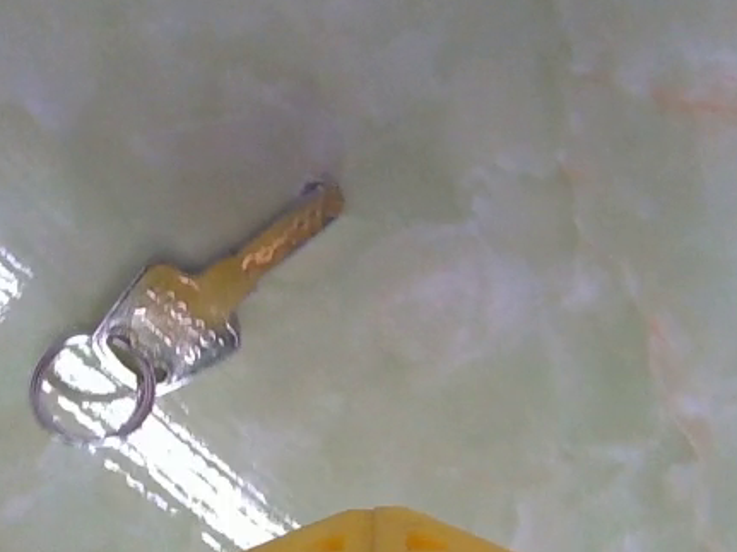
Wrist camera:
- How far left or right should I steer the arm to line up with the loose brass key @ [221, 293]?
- Roughly 2.9cm to the left.
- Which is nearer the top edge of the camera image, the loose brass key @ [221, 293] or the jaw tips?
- The loose brass key @ [221, 293] is nearer the top of the camera image than the jaw tips.
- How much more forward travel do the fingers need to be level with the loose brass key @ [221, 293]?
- 4.1cm from the fingertips.
